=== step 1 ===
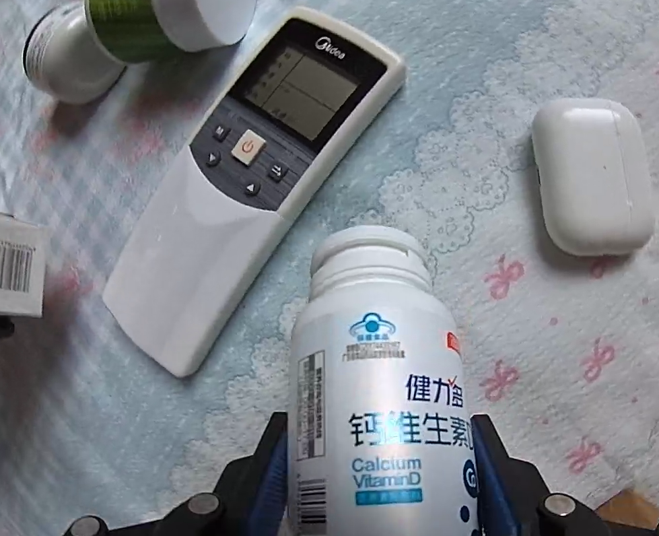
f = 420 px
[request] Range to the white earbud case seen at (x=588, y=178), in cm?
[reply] 11.7 cm.
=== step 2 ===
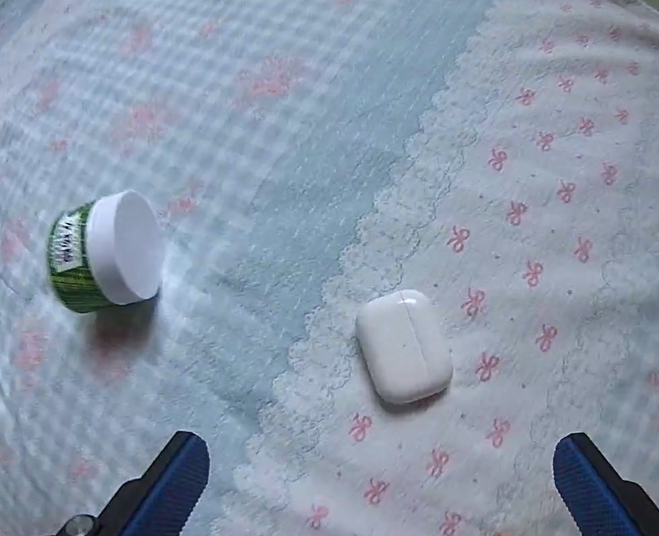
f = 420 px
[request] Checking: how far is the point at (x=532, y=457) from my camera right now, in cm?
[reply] 19.0 cm.
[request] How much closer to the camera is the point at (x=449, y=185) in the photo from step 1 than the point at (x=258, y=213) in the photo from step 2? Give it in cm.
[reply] 11.6 cm.
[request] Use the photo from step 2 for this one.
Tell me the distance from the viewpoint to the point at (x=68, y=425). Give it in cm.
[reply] 23.9 cm.
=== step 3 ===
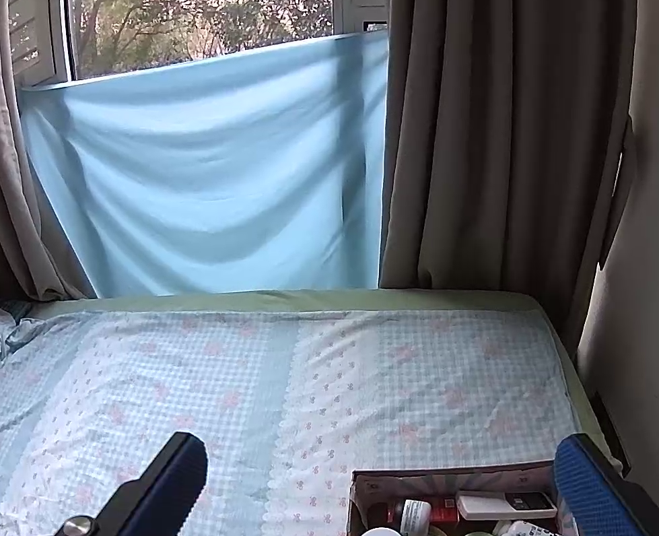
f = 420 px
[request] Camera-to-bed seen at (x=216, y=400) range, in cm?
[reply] 76.5 cm.
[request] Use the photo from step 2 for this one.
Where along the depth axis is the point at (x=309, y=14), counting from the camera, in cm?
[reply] 28.7 cm.
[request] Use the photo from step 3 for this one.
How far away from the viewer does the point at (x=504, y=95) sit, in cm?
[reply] 77.5 cm.
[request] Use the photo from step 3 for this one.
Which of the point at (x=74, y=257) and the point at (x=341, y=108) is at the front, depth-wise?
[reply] The point at (x=341, y=108).
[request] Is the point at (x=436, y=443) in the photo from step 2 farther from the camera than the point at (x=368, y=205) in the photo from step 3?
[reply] No.
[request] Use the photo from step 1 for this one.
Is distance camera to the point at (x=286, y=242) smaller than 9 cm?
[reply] No.
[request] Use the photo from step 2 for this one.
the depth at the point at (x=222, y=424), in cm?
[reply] 22.5 cm.
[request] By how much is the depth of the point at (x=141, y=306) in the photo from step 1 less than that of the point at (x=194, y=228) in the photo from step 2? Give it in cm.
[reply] 9.4 cm.
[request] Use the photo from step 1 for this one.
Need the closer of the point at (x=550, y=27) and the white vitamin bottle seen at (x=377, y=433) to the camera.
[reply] The white vitamin bottle seen at (x=377, y=433).
